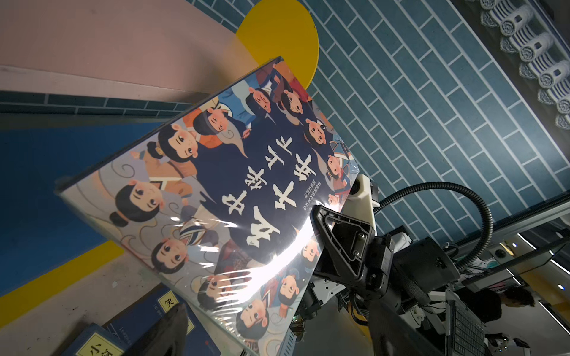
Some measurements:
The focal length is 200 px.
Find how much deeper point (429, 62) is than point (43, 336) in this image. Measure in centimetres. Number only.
26.7
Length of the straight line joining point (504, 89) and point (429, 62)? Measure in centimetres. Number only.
19.6
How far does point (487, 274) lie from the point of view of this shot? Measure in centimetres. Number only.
52.8
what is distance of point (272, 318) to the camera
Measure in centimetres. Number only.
15.8
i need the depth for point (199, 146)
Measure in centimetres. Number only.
14.9
